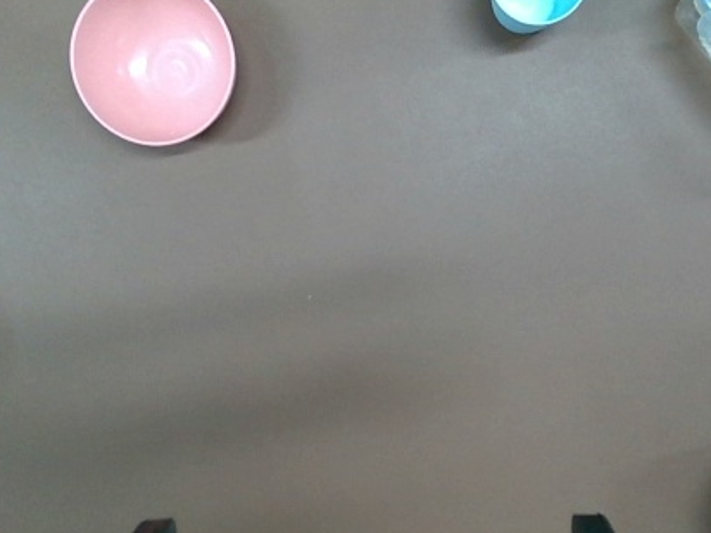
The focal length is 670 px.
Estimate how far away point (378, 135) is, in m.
0.600
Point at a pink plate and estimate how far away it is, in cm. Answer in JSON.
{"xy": [151, 54], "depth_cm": 57.7}
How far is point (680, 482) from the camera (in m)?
0.642
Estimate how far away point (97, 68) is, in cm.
55.7
